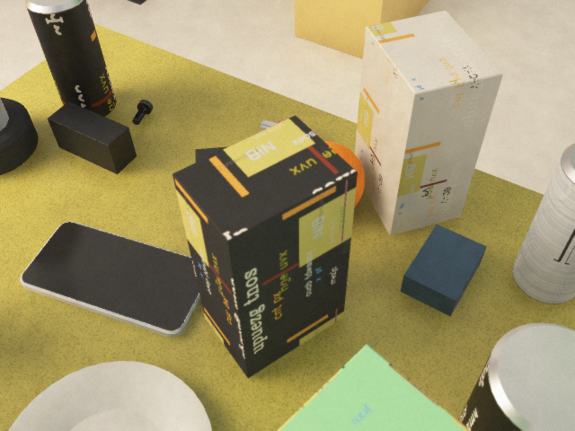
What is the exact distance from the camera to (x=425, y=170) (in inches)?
19.24

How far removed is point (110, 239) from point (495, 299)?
12.80 inches

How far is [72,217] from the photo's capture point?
563 millimetres

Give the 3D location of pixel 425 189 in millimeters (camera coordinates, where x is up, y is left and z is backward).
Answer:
(21, -113, -508)

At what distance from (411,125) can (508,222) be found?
0.546 ft

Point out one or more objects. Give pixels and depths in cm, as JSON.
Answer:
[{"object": "bolt", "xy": [142, 111], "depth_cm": 64.1}, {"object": "box", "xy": [421, 118], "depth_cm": 44.3}, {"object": "block", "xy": [92, 137], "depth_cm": 57.5}]

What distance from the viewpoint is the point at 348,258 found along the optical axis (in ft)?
1.41

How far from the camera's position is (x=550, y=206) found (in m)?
0.43

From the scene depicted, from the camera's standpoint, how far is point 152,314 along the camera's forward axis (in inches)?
19.13

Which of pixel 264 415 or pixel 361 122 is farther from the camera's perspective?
pixel 361 122

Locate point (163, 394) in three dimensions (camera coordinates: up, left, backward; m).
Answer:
(-0.127, 0.088, -0.439)

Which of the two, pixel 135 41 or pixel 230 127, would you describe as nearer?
pixel 230 127

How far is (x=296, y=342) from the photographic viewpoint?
46.7 centimetres

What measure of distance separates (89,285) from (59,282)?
25mm

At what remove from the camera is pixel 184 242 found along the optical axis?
54.2cm

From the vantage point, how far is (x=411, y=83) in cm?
43.0

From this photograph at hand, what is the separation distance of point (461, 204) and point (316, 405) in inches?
13.44

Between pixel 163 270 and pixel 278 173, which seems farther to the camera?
pixel 163 270
